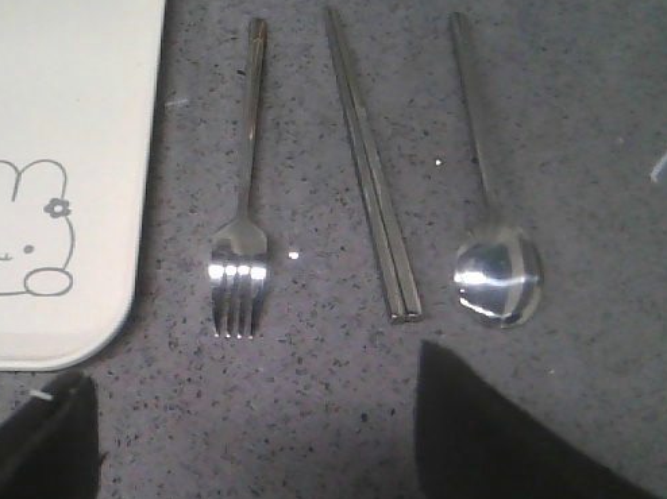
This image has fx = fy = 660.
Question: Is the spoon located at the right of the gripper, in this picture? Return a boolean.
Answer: true

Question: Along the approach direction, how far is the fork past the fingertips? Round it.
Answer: ~18 cm

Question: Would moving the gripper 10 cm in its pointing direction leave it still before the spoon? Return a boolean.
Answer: true

